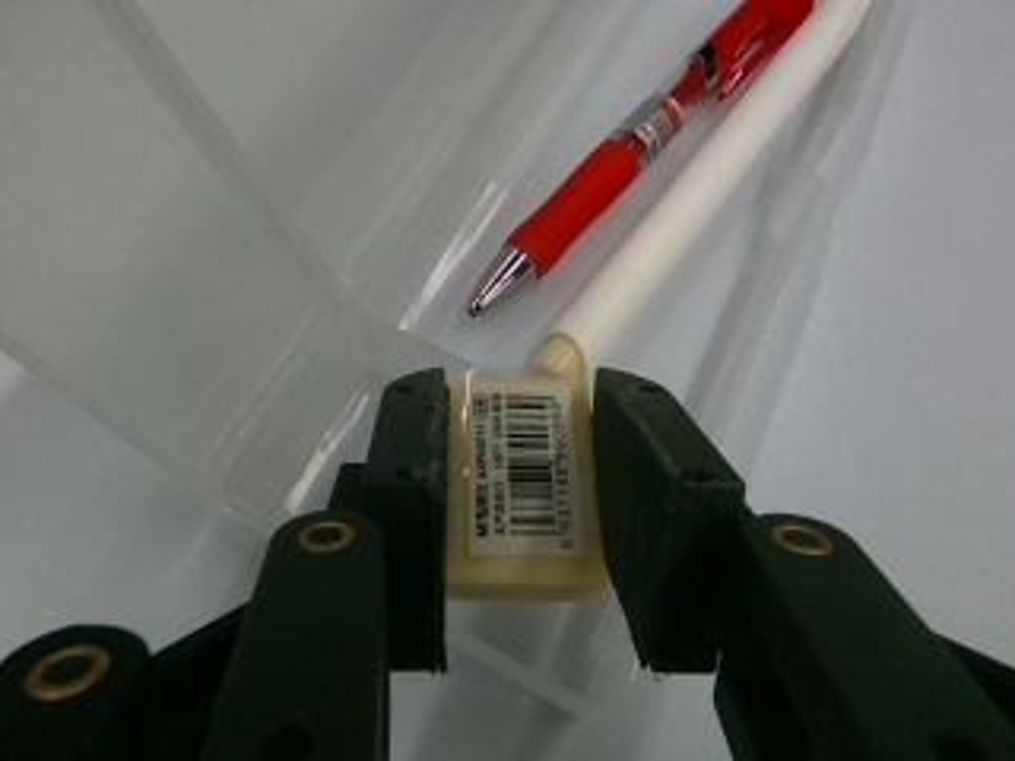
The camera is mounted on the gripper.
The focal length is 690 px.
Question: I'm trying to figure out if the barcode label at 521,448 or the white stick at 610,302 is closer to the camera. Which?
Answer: barcode label

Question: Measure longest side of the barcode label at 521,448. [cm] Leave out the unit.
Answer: 2.2

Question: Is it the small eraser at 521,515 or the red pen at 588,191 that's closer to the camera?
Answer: small eraser

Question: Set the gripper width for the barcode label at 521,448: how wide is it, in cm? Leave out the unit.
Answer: 1.3

